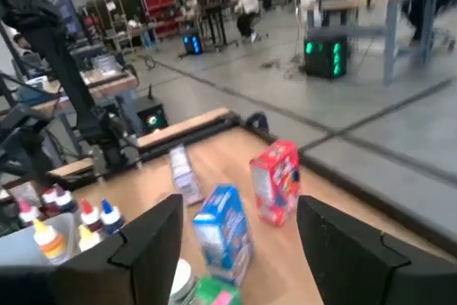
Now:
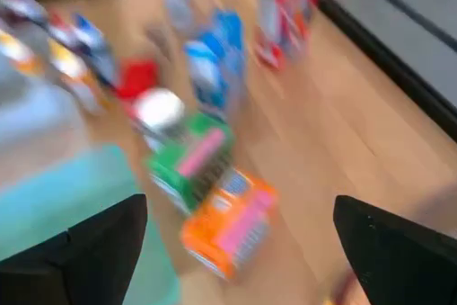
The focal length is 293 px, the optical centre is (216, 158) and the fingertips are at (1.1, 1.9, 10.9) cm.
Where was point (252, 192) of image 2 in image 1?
out of view
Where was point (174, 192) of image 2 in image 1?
out of view
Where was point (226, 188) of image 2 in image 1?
out of view
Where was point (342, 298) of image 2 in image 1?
out of view
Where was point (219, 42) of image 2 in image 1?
[221, 210]
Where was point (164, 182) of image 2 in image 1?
out of view
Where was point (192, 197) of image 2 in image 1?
out of view
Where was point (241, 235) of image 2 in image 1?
out of view
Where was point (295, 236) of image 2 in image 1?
out of view
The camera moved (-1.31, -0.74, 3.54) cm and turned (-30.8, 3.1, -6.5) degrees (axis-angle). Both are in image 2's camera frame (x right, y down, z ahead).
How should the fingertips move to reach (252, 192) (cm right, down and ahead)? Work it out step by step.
Match in image 1: out of view, so can't triangulate
Depth by eye ~ 22.1 cm
Right of the camera = (x - centre x) * depth / focal length = (252 - 216) * 22.1 / 293 = 2.7 cm
Down from the camera = (y - centre y) * depth / focal length = (192 - 158) * 22.1 / 293 = 2.6 cm
Offset = (right, down, depth) - fingertips = (2.7, 2.6, 22.1) - (1.1, 1.9, 10.9) = (1.6, 0.7, 11.2) cm
Is that point where the fingertips would close? no
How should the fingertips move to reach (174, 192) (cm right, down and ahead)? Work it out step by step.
Match in image 1: out of view, so can't triangulate
Depth by eye ~ 25.7 cm
Right of the camera = (x - centre x) * depth / focal length = (174 - 216) * 25.7 / 293 = -3.7 cm
Down from the camera = (y - centre y) * depth / focal length = (192 - 158) * 25.7 / 293 = 3.0 cm
Offset = (right, down, depth) - fingertips = (-3.7, 3.0, 25.7) - (1.1, 1.9, 10.9) = (-4.8, 1.1, 14.8) cm
Is that point where the fingertips would close? no
